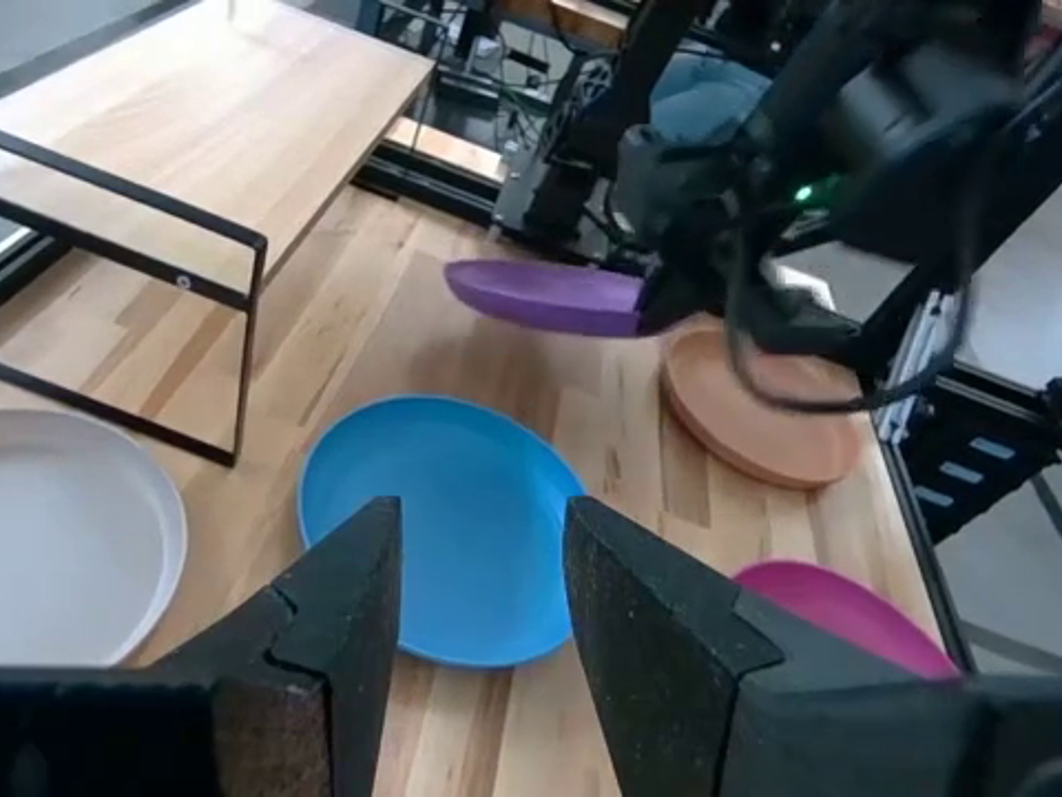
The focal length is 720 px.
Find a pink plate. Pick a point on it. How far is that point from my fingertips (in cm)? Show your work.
Where the fingertips would meet: pixel (493, 530), depth ≈ 11.0 cm
Pink plate: pixel (799, 585), depth ≈ 50.2 cm
Forward = object depth − fingertip depth = 50.2 − 11.0 = 39.2 cm
Right of the fingertips ≈ 25.3 cm
Down from the fingertips ≈ 10.8 cm
Total distance = √(forward² + right² + down²) = √(39.2² + 25.3² + 10.8²) = 47.9 cm
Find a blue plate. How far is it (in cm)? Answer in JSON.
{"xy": [430, 450], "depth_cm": 50.4}
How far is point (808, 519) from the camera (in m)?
0.582
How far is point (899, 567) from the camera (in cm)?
56.9
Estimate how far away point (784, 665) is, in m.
0.059
